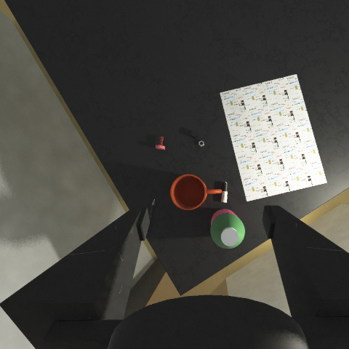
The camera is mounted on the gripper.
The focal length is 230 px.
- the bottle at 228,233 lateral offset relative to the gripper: Right 3.9 cm
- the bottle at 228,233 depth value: 38.8 cm
